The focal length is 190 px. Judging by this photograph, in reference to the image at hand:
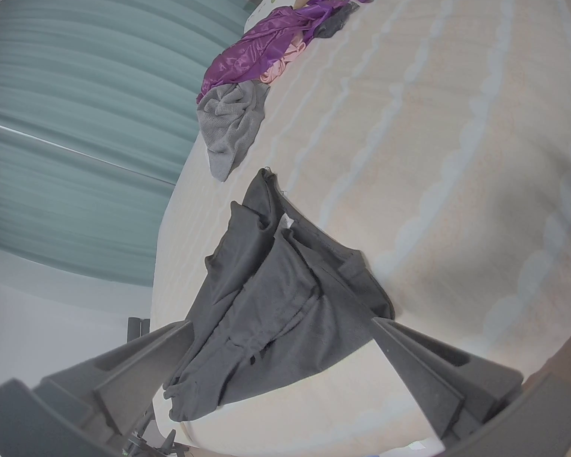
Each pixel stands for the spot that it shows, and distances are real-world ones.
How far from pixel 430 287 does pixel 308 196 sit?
142 millimetres

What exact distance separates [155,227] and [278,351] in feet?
7.119

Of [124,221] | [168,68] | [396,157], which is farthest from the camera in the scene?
[124,221]

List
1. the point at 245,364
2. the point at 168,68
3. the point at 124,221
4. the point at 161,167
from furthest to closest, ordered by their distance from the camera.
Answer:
1. the point at 124,221
2. the point at 161,167
3. the point at 168,68
4. the point at 245,364

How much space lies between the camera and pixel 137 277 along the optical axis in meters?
2.211

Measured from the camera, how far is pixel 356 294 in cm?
13.3

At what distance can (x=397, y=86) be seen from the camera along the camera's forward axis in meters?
0.146

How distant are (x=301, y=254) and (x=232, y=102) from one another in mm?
342

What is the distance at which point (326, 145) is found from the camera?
0.203 meters

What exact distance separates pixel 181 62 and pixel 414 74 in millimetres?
1627

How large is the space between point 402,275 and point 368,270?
26 millimetres

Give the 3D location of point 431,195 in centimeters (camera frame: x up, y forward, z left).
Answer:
(2.2, 11.3, -10.0)

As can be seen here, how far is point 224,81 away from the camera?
1.133ft

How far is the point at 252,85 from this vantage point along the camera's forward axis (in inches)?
14.41

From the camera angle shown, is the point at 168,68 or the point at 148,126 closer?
the point at 168,68

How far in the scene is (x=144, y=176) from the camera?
56.62 inches

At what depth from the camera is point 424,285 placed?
0.105 m

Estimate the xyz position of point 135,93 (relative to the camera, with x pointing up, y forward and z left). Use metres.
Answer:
(1.006, 1.006, 1.103)

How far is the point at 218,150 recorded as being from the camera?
0.372m

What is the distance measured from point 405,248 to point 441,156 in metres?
0.072

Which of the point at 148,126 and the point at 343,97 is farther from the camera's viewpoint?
the point at 148,126

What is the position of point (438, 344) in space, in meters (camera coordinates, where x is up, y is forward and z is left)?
(-0.044, 0.055, -0.058)

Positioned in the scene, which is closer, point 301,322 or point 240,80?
point 301,322
